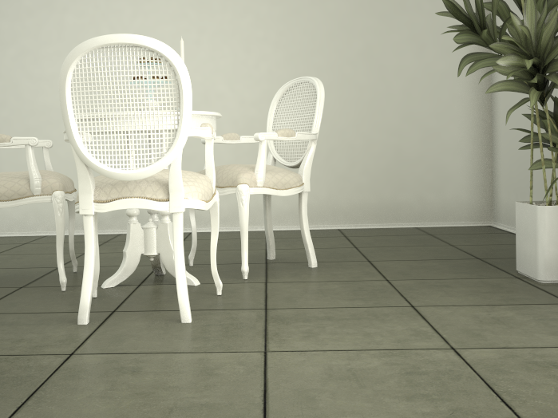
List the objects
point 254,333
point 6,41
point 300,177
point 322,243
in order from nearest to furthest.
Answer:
point 254,333, point 300,177, point 322,243, point 6,41

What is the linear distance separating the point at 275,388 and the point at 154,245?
169 centimetres

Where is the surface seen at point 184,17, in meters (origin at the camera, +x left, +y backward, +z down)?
(0.77, -5.67, -1.56)

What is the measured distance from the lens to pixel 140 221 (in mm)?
5789

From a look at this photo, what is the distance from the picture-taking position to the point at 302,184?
3771mm

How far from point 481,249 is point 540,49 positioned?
1.66m

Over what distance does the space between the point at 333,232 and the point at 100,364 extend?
357cm

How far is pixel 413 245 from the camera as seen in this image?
15.4ft

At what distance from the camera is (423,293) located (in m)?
3.12

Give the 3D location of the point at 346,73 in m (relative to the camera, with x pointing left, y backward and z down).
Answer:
(-0.55, -5.72, -1.10)

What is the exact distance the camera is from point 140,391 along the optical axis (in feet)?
6.15

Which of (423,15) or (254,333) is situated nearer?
(254,333)

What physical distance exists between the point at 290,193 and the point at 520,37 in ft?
4.36

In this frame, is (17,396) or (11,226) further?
(11,226)

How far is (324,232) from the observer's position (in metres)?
5.56

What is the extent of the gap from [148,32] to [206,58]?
0.52 meters

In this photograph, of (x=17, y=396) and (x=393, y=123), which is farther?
(x=393, y=123)

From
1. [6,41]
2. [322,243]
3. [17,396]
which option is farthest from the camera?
[6,41]

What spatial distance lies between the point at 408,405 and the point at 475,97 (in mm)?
4418

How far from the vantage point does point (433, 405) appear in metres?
1.75

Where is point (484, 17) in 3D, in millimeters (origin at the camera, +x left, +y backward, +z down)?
(-973, -3376, -909)

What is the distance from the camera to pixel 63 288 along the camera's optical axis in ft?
10.8

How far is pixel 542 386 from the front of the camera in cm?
189
